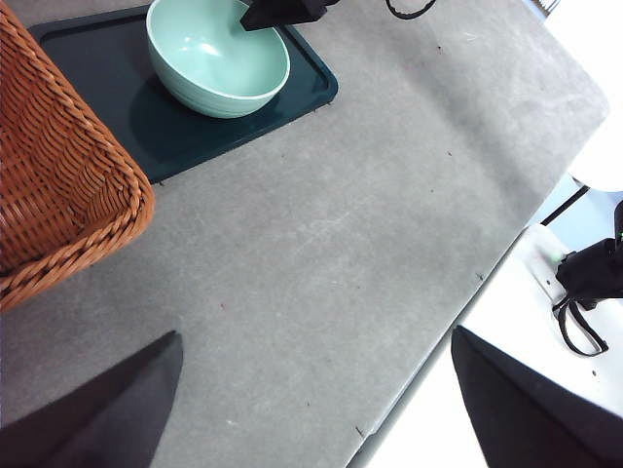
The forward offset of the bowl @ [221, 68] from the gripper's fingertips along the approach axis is 13.9 inches.
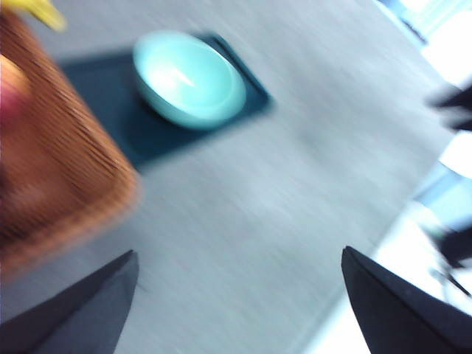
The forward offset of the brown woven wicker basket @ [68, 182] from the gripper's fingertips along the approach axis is 7.6 inches.
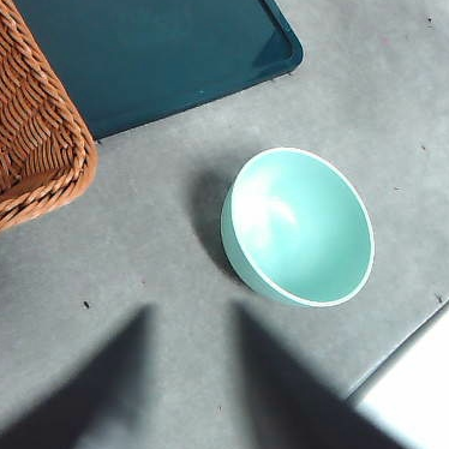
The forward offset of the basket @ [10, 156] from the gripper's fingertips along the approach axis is 9.7 inches.
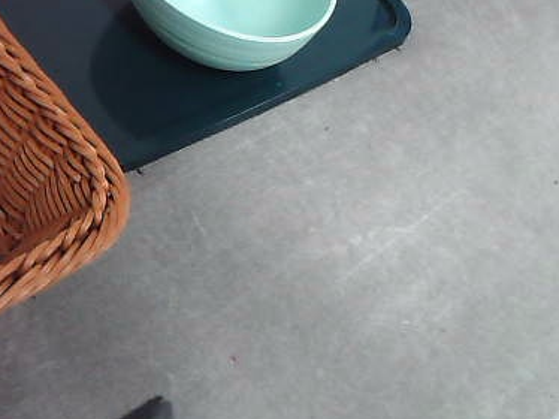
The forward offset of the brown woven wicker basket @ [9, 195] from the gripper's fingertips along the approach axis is 7.4 inches.
